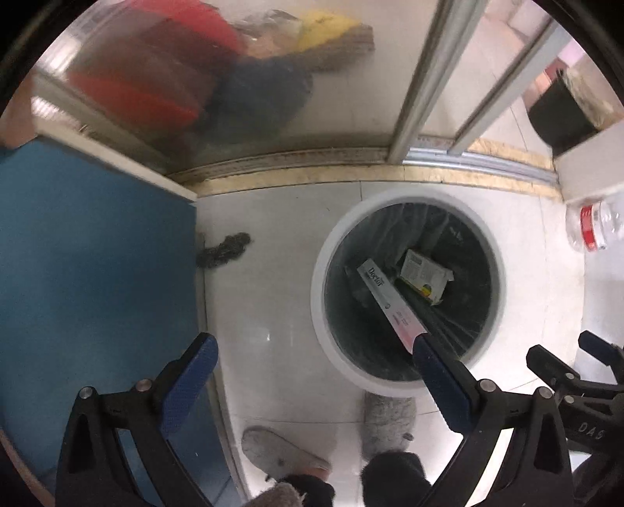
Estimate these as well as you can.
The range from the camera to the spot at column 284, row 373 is 55 centimetres.
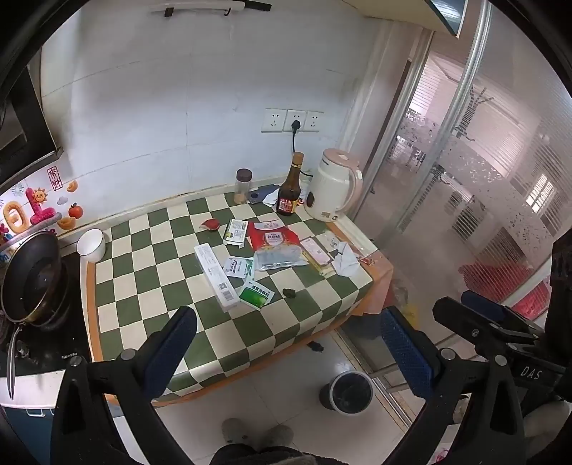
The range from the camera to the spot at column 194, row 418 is 76 centimetres.
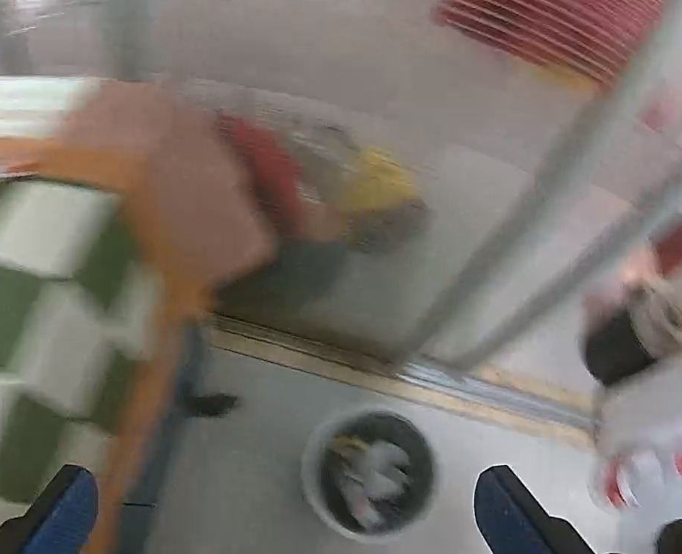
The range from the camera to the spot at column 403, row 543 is 91 centimetres.
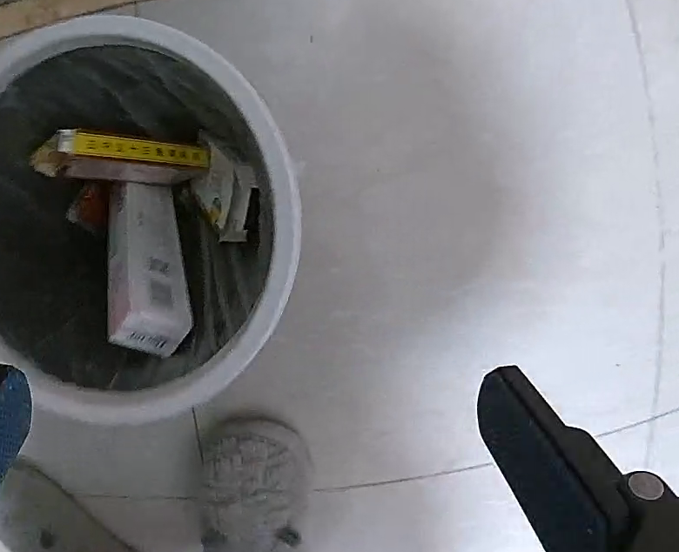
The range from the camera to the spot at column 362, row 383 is 59 centimetres.
